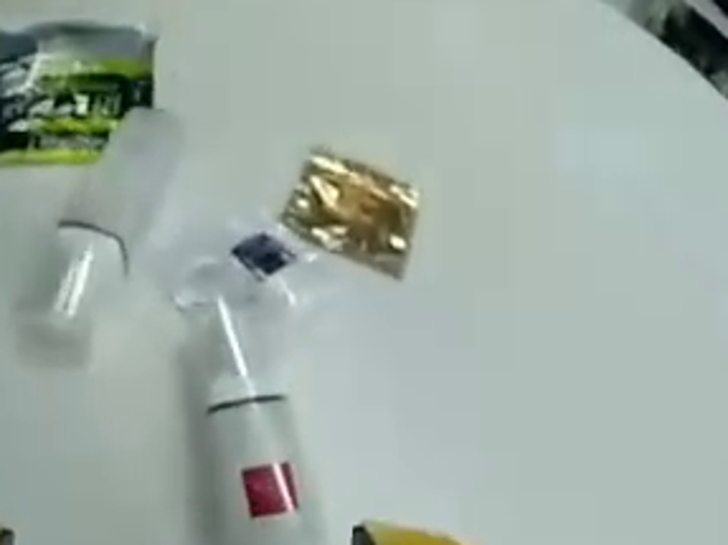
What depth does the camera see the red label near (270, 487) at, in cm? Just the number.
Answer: 14.7
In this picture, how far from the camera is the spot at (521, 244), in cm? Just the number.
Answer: 29.9
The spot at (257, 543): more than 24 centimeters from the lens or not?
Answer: No.
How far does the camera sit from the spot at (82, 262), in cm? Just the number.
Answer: 17.9
